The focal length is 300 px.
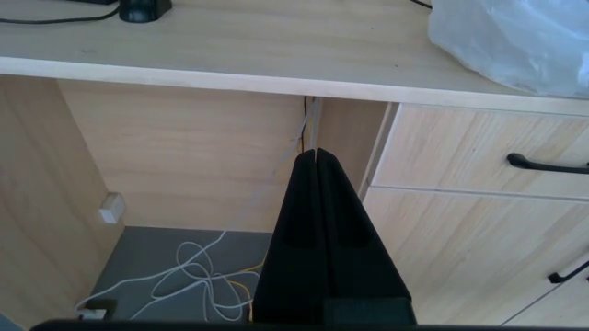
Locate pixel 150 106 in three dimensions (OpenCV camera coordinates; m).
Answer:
(-0.410, -0.188, 0.811)

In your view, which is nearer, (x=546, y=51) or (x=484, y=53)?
(x=546, y=51)

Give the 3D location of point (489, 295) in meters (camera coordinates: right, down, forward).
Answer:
(0.404, 0.258, 0.631)

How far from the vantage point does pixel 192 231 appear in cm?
118.9

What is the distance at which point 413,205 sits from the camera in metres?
0.427

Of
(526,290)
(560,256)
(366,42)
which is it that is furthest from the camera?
(526,290)

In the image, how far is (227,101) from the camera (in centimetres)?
81.9

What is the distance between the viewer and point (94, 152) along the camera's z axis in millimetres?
902

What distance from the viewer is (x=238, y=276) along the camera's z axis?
42.77 inches

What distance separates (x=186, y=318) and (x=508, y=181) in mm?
1001

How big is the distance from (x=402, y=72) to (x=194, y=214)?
3.329 feet

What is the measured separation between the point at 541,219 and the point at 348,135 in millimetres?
325

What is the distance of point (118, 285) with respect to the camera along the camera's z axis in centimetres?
102.1

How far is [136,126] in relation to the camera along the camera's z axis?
0.852 m

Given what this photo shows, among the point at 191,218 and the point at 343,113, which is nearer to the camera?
the point at 343,113

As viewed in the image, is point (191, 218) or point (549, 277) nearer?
point (549, 277)

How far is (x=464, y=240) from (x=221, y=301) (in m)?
0.829

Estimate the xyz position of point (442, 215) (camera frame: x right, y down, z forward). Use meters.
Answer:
(0.215, 0.062, 0.446)

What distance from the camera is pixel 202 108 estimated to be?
2.712 feet

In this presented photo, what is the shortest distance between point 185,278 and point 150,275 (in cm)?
12.5

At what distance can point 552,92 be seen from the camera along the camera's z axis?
0.300m

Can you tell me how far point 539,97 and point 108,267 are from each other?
4.167ft

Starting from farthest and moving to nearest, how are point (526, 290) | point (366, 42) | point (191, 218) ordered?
point (191, 218), point (526, 290), point (366, 42)
